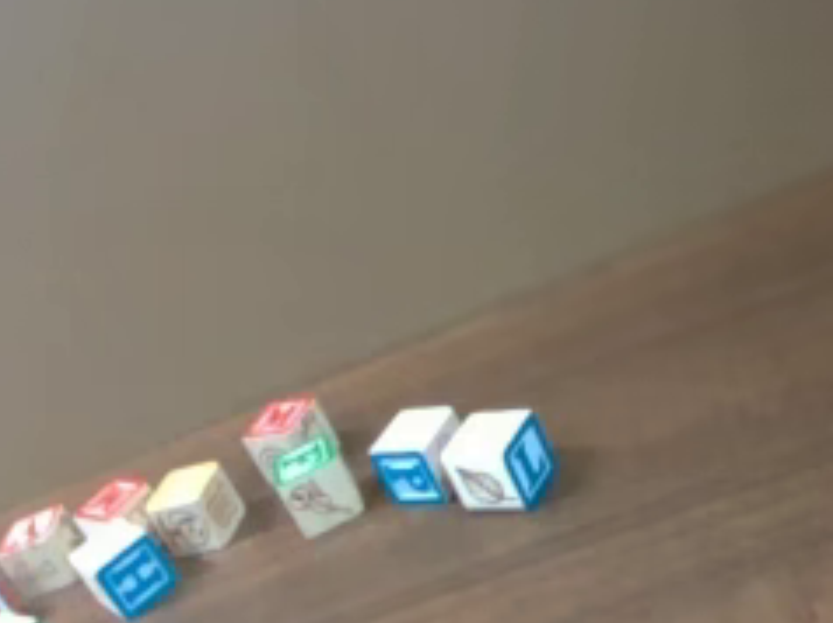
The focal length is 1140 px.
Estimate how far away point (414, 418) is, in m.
0.49
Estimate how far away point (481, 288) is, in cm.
63.6
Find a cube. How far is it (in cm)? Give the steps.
Position in the image: (502, 467)
Edges: (442, 460), (554, 460)
Span in pixels = 554 − 442 = 112 px
True span ≈ 4.5 cm
Distance from the camera = focal length × true span / span in pixels = 1140 × 4.5 / 112 = 45.8 cm
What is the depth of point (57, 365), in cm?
63.8
